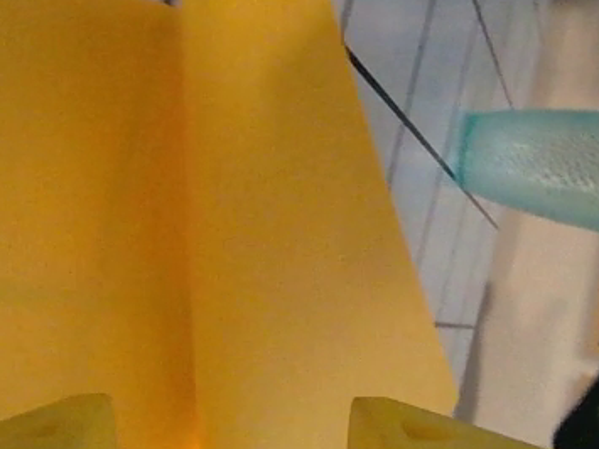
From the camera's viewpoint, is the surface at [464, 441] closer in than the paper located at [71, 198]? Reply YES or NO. YES
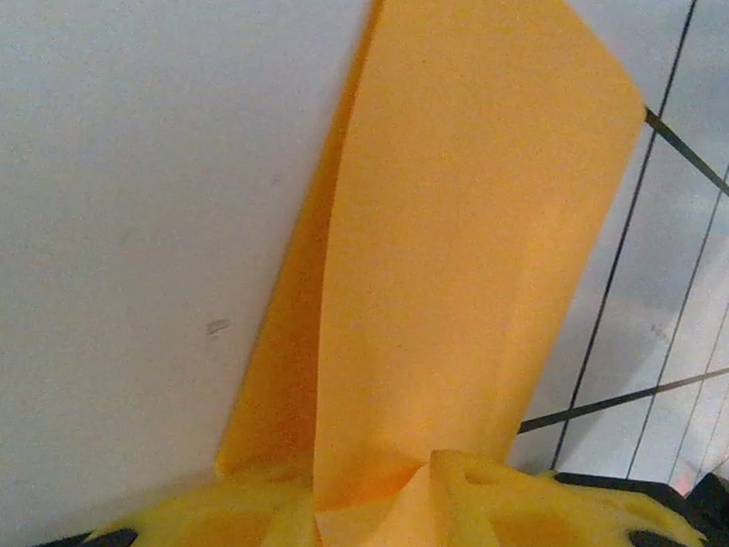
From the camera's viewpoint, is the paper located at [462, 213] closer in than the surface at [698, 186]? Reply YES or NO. YES
